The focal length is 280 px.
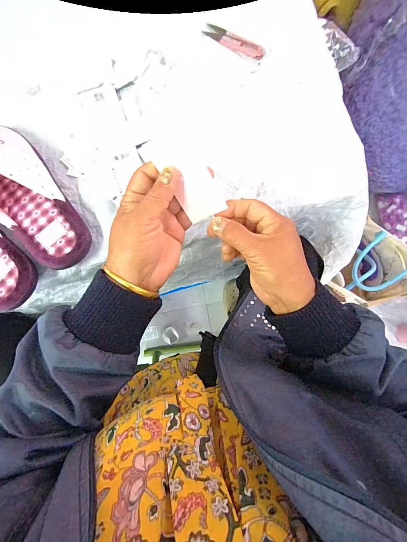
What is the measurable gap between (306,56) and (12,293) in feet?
1.691

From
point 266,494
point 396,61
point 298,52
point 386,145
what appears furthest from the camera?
point 386,145

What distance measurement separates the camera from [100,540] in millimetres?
153

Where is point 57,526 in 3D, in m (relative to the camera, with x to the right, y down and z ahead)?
(-0.084, 0.147, 0.159)

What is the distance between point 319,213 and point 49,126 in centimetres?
43.3

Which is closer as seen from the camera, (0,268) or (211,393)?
(211,393)

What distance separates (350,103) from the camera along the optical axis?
0.745 metres

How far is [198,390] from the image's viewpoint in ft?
0.861

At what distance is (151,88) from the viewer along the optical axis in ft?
1.335

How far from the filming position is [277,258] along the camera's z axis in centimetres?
26.6

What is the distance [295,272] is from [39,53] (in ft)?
1.686

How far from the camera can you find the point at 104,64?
0.426 metres

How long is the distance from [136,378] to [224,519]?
235mm

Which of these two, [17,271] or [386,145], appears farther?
[386,145]

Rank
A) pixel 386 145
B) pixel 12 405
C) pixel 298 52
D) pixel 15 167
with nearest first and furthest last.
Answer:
pixel 12 405 < pixel 15 167 < pixel 298 52 < pixel 386 145

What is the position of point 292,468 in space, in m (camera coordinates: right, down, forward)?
(0.048, 0.107, 0.149)

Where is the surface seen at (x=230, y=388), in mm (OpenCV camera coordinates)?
(23, 102, 241)

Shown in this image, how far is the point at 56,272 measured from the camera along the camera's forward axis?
37.5 cm

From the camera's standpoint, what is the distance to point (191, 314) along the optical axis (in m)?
0.884

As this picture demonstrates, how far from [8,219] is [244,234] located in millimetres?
299

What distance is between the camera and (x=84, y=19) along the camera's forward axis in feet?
1.442

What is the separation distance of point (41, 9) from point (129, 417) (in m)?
0.615

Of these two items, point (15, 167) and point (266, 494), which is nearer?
point (266, 494)
